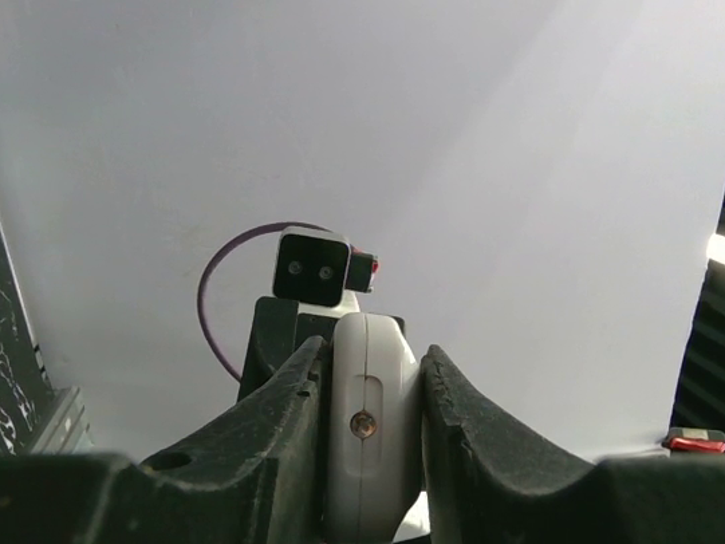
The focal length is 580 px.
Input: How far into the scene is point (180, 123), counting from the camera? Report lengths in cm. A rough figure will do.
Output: 71 cm.
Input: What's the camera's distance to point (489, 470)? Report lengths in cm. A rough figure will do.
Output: 7 cm.
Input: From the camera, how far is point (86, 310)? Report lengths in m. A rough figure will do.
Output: 0.76 m.
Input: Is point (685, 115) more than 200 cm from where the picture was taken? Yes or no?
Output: No.
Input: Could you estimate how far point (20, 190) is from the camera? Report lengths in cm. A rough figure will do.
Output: 70 cm.
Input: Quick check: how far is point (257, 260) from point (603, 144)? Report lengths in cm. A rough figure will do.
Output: 49 cm.
